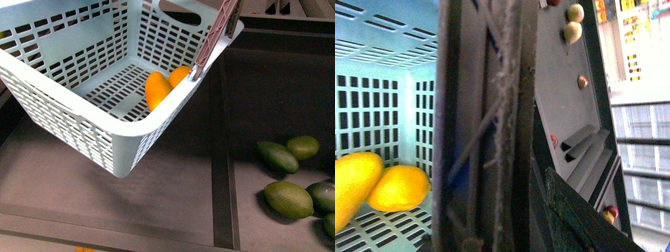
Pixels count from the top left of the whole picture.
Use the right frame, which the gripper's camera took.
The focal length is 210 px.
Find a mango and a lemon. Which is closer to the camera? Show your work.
Mango: at (353, 183), depth ≈ 25.0 cm
Lemon: at (400, 187), depth ≈ 29.1 cm
Compare the depths: 25.0 < 29.1
Answer: mango
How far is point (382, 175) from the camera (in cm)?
28.8
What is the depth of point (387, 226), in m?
0.279
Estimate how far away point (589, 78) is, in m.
1.167
